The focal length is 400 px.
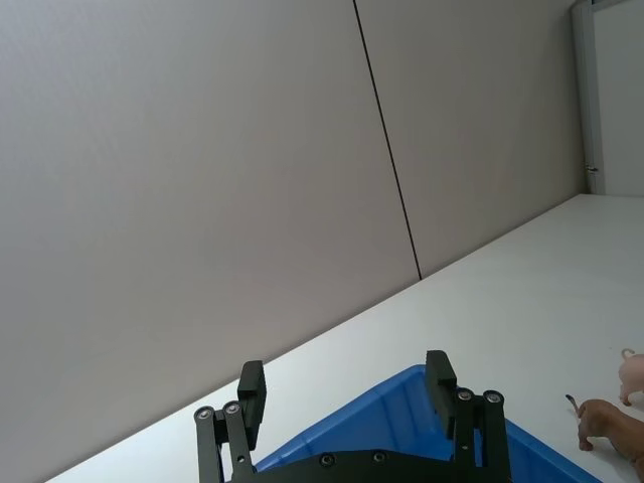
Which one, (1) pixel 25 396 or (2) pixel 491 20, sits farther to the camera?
(2) pixel 491 20

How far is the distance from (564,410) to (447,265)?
344mm

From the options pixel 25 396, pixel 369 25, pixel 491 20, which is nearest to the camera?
pixel 25 396

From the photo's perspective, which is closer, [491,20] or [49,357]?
[49,357]

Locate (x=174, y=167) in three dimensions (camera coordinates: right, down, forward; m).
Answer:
(-0.175, -0.080, 0.465)

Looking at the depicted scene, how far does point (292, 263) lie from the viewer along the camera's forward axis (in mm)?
552

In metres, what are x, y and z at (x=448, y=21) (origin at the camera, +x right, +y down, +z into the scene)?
(0.190, -0.326, 0.599)

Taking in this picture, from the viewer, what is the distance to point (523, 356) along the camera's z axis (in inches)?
16.80

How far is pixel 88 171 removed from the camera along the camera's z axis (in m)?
0.426

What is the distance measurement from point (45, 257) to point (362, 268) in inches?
15.85

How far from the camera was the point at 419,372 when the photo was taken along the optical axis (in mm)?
346

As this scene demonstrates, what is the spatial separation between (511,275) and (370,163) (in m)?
0.267

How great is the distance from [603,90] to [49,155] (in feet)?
2.781

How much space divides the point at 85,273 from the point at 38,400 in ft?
0.493

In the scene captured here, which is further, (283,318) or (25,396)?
(283,318)

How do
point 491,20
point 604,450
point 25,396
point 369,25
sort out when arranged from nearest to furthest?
point 604,450 < point 25,396 < point 369,25 < point 491,20

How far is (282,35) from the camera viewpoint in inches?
19.66

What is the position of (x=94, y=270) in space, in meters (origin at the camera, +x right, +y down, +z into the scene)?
(-0.258, 0.039, 0.442)

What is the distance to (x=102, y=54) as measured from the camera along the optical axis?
0.417 metres

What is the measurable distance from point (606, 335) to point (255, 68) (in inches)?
19.84

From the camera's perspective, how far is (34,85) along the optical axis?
1.295ft

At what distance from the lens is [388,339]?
0.523 m

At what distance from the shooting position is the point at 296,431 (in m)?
0.419
